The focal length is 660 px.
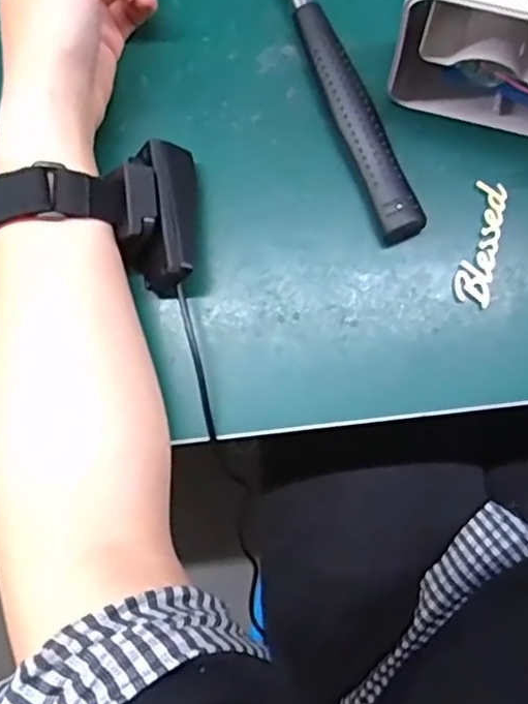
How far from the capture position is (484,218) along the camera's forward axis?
338 millimetres

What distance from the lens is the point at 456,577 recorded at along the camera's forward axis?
40.5 cm

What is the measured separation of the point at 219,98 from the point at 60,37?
0.090m

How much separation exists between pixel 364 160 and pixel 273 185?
0.173ft

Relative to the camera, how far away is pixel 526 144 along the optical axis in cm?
34.7

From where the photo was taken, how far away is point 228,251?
0.351 meters

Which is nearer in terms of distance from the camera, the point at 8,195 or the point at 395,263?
the point at 8,195

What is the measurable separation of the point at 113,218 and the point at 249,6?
0.153 meters

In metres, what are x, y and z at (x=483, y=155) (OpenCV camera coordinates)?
(0.120, -0.108, 0.348)

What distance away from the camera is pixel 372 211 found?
0.336 metres

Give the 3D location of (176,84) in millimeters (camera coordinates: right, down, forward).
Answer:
(-49, -149, 362)

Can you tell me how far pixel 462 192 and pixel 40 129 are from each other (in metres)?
0.212

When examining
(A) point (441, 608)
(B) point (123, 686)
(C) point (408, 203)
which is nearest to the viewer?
(B) point (123, 686)

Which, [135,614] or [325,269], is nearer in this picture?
[135,614]

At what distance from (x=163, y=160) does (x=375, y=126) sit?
111 mm

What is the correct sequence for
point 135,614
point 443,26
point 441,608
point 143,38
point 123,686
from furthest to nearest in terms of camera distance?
point 441,608
point 143,38
point 443,26
point 135,614
point 123,686

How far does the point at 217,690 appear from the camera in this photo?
0.222 meters

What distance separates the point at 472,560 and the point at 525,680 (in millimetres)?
78

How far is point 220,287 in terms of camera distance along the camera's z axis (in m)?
0.348

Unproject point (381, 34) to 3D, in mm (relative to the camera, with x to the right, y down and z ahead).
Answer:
(66, -179, 356)

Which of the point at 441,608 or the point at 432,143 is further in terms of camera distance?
the point at 441,608

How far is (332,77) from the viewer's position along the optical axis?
335 mm

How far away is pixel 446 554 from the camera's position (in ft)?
1.353
